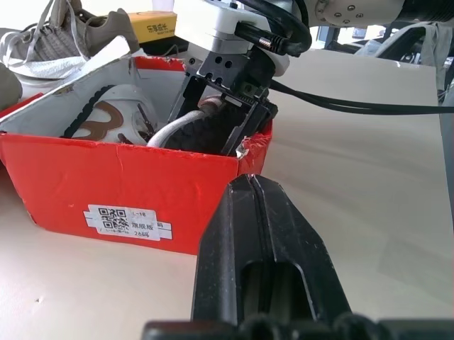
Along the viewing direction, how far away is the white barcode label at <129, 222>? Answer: Approx. 17.8 cm.
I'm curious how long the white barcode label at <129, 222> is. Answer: Approx. 5.8 cm.
